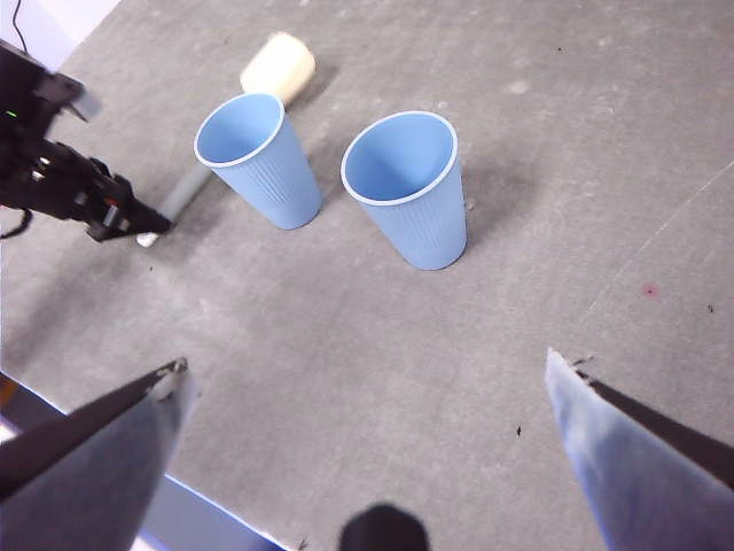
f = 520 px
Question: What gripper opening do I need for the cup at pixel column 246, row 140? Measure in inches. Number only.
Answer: 2.8

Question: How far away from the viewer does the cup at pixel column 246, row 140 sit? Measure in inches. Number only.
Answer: 18.5

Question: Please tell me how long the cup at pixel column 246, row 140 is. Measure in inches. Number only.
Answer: 4.8

